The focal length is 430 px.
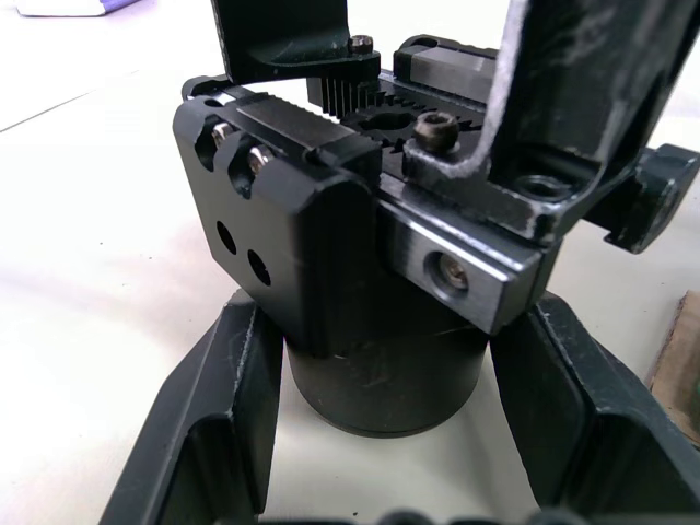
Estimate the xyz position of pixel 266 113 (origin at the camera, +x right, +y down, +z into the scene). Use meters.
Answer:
(-0.013, -0.022, 0.067)

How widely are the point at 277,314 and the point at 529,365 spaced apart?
43mm

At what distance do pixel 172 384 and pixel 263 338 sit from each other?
15 mm

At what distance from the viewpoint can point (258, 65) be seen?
7.9 centimetres

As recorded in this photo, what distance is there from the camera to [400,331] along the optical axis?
0.071 meters

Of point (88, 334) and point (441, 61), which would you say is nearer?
point (441, 61)

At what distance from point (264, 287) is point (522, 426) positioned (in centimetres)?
5.1

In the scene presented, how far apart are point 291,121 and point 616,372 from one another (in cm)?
6.0

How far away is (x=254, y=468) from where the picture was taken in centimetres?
6.4

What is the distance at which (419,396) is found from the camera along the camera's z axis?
8.3cm

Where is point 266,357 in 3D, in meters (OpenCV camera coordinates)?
(-0.014, 0.017, 0.072)

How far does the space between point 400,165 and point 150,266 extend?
0.098m

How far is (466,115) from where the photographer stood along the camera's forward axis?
7.2cm

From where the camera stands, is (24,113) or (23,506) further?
(24,113)

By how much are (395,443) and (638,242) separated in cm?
6.1

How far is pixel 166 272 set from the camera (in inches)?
5.05

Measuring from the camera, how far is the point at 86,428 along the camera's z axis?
0.306 ft

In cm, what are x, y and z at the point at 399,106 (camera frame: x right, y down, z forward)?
(1.0, -2.7, 7.8)

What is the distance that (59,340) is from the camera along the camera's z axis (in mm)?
111

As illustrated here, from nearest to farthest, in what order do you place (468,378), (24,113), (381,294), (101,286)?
(381,294) → (468,378) → (101,286) → (24,113)

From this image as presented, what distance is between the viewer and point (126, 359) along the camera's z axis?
107 millimetres

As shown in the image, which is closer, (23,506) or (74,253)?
(23,506)

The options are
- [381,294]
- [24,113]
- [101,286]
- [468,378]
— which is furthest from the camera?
[24,113]
